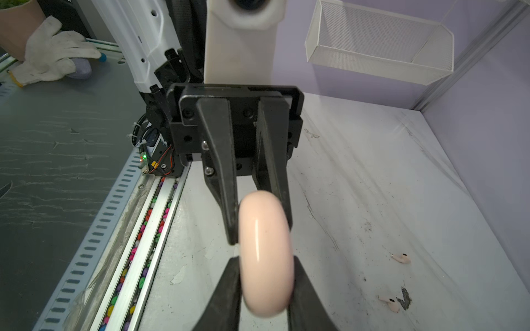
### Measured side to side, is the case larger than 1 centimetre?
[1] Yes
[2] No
1

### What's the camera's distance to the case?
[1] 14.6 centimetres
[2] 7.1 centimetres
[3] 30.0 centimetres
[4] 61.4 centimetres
2

